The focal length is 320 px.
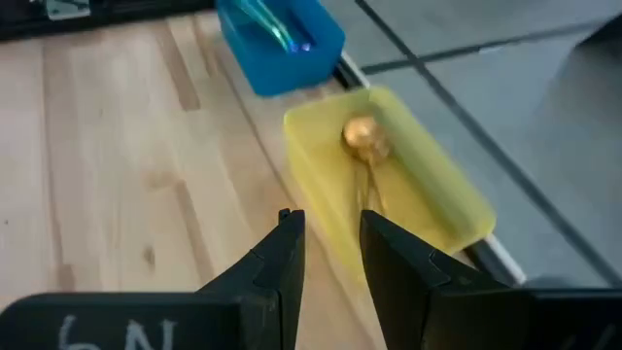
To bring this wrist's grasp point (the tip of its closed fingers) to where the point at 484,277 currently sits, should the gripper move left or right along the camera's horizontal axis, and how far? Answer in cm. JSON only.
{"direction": "right", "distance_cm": 2.6}

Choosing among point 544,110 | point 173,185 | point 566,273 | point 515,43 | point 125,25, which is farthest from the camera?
point 515,43

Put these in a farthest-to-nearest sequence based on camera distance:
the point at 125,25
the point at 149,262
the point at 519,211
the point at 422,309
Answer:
the point at 519,211
the point at 125,25
the point at 149,262
the point at 422,309

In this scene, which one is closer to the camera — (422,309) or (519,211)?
(422,309)

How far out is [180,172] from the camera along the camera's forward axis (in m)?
0.334

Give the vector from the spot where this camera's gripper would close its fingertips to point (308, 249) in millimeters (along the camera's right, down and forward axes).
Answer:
(-11, 55, 192)

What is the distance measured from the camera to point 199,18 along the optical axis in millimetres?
493

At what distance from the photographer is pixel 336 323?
26.7cm

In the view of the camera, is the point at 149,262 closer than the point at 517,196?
Yes

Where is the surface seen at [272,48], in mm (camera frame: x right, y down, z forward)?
(-53, -181, 460)

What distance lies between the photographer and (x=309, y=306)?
10.72 inches

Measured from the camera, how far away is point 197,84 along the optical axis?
41.1 cm

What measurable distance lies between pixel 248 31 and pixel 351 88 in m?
0.185

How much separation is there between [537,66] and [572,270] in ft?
4.450

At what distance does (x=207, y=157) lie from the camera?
34.9cm

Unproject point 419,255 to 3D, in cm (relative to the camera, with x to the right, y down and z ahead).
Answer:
(2.6, 1.9, 7.3)

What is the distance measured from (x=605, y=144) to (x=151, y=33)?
7.028 ft

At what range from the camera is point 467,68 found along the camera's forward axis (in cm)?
189.2

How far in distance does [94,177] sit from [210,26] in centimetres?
28.9

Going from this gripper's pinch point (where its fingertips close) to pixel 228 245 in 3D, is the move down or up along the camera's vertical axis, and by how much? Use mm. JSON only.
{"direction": "down", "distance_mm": 50}

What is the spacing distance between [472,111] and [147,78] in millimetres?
1692

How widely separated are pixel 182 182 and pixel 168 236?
0.196 feet

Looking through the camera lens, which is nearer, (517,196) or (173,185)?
(173,185)

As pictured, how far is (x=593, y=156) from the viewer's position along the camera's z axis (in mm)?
1584

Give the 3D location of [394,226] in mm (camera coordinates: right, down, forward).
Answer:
(25, 16, 93)

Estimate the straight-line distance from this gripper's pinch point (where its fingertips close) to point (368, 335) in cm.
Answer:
19.9

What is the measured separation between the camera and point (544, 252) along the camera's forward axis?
4.108 feet
